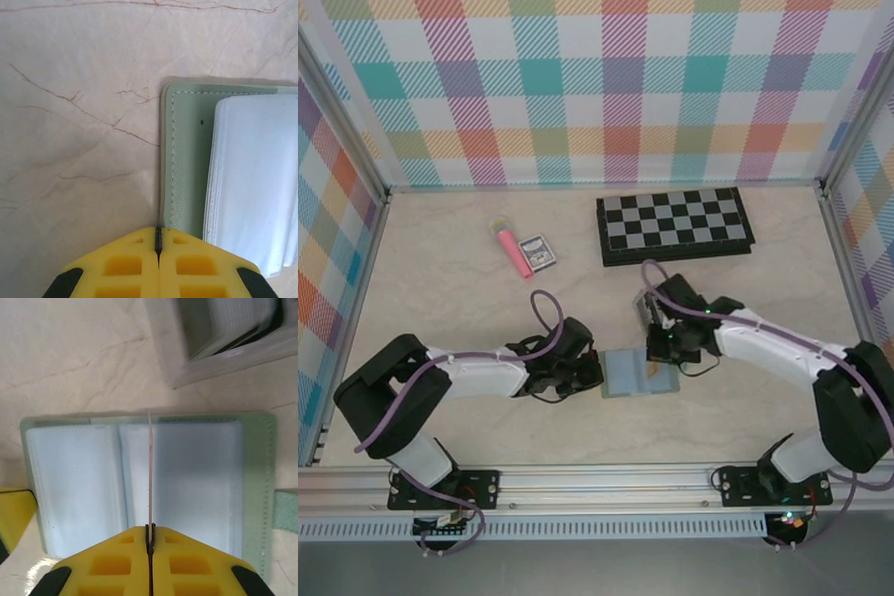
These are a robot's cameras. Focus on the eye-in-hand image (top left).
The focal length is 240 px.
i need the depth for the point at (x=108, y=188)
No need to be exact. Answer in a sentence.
From the viewpoint of this photo, the point at (x=108, y=188) is 8 centimeters away.
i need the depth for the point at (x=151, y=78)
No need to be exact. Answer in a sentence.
From the viewpoint of this photo, the point at (x=151, y=78) is 8 centimeters away.
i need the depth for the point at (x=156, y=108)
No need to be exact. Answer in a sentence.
From the viewpoint of this photo, the point at (x=156, y=108) is 8 centimeters away.
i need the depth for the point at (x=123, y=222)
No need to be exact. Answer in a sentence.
From the viewpoint of this photo, the point at (x=123, y=222) is 9 centimeters away.
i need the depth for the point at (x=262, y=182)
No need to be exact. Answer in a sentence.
From the viewpoint of this photo, the point at (x=262, y=182) is 11 centimeters away.
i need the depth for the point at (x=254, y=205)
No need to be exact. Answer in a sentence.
From the viewpoint of this photo, the point at (x=254, y=205) is 11 centimeters away.
